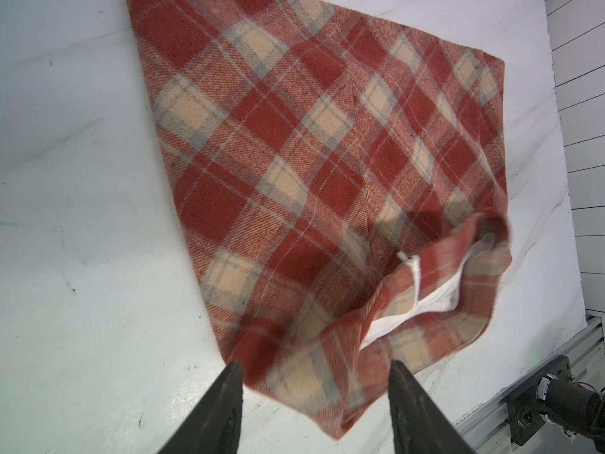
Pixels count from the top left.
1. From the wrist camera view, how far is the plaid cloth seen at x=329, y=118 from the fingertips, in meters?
0.232m
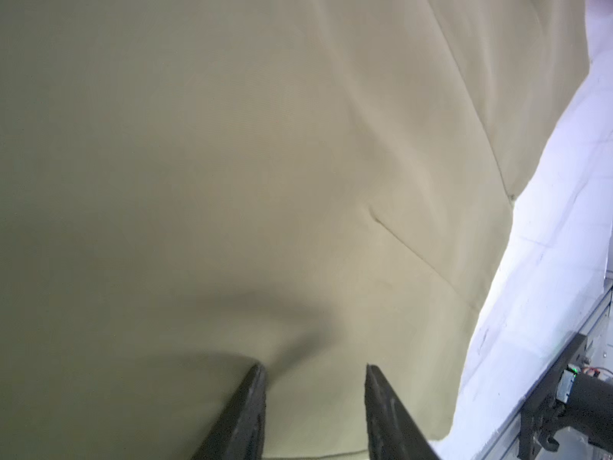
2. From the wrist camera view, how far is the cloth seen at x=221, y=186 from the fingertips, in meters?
0.070m
